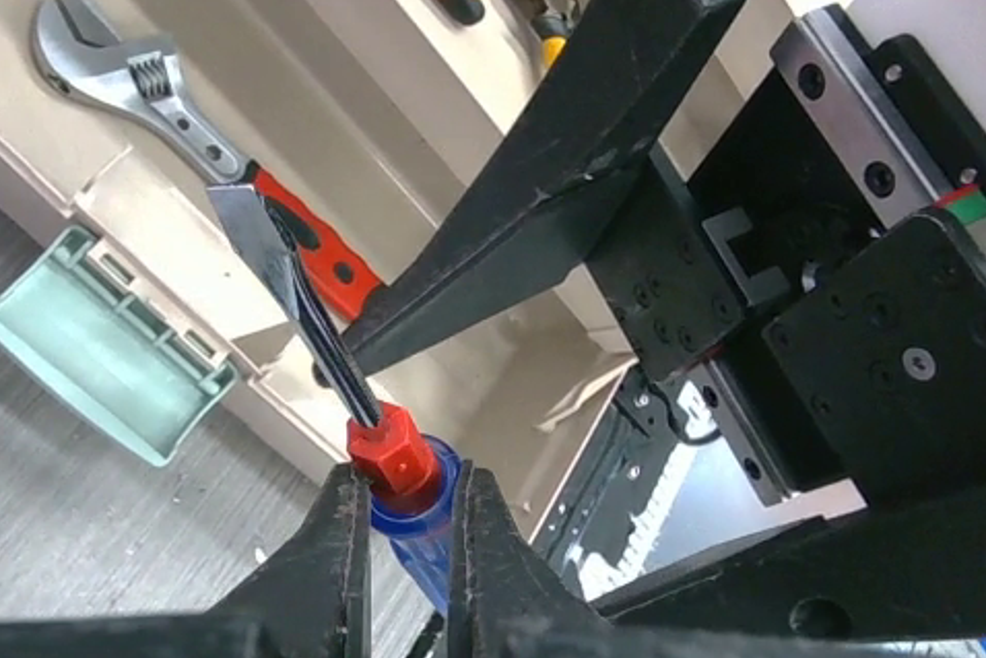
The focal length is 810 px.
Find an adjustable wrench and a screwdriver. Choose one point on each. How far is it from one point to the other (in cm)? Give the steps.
Adjustable wrench: at (130, 77), depth ~ 41.0 cm
Screwdriver: at (409, 467), depth ~ 13.1 cm
Gap in the image plane ~ 22.4 cm
Depth gap = 41.0 - 13.1 = 27.9 cm
Straight-line distance = sqrt(gap in the image plane**2 + depth gap**2) = sqrt(22.4**2 + 27.9**2) = 35.8 cm
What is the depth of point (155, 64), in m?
0.416
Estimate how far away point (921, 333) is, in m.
0.126
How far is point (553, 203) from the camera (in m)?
0.161
